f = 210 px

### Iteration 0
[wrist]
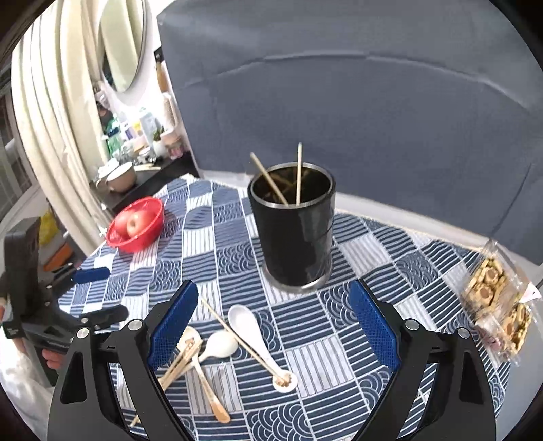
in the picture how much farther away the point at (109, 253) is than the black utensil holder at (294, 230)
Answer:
Roughly 8.4 inches.
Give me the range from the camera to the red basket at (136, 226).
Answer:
Roughly 15.8 inches.

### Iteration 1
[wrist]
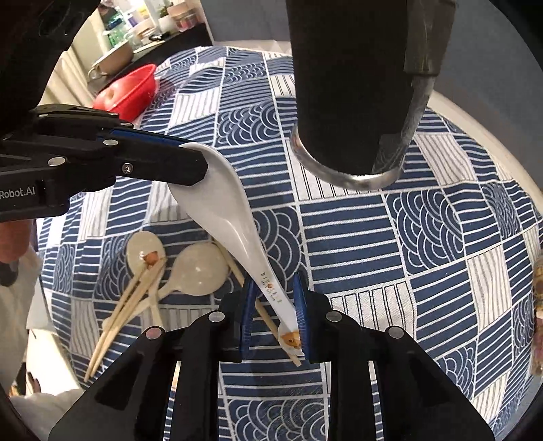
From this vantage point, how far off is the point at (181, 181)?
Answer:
Roughly 3.7 inches.

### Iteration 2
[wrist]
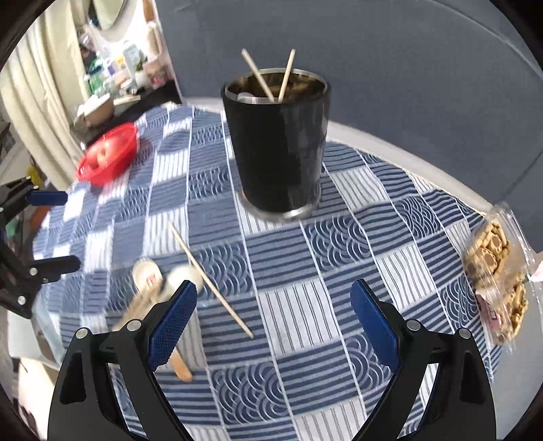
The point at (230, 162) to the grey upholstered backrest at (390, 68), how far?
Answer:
Roughly 12.7 inches.

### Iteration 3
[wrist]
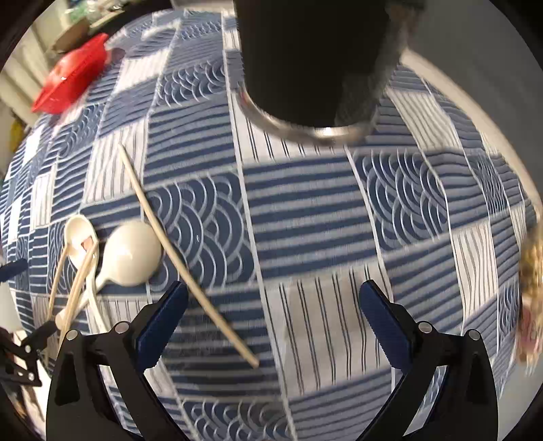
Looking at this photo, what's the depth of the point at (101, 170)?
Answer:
Roughly 5.3 inches.

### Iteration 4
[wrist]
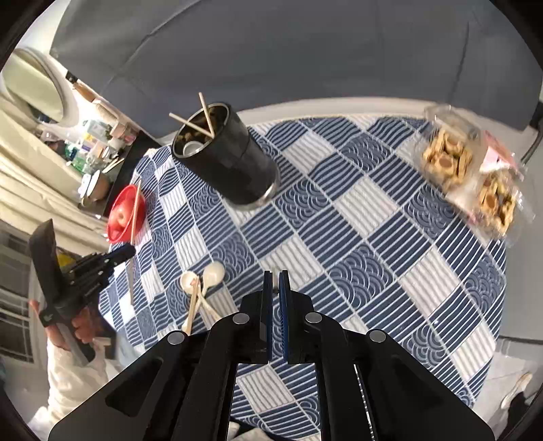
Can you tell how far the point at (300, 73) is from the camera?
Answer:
Roughly 13.1 inches.
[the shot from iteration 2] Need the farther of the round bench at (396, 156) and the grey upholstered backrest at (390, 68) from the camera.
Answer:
The round bench.
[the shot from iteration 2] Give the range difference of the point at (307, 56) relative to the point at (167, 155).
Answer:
Roughly -3.3 inches.

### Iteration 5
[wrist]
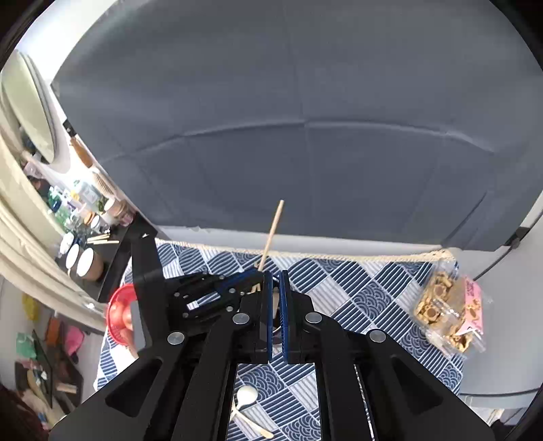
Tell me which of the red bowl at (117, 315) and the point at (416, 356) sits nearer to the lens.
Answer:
The point at (416, 356).
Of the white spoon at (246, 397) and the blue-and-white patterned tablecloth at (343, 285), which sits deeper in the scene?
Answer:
The blue-and-white patterned tablecloth.
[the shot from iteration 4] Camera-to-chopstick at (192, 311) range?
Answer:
Roughly 13.3 inches.
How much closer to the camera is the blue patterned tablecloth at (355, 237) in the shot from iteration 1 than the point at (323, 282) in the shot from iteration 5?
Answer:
11.8 inches.
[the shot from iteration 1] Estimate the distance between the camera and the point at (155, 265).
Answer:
Roughly 6.1 inches.
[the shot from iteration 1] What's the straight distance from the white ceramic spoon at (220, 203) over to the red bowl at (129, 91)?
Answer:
Roughly 12.4 inches.
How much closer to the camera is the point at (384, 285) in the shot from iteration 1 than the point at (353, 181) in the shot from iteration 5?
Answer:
7.7 inches.
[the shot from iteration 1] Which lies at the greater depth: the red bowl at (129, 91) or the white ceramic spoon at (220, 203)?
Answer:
The red bowl.
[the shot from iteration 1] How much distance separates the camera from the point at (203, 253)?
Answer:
Roughly 6.0 inches.
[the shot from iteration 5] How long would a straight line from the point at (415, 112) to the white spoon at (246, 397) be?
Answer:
Roughly 22.4 inches.
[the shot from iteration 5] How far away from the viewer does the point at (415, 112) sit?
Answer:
Roughly 7.6 inches.
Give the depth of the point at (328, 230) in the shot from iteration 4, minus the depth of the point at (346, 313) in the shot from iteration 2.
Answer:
3.9 inches.
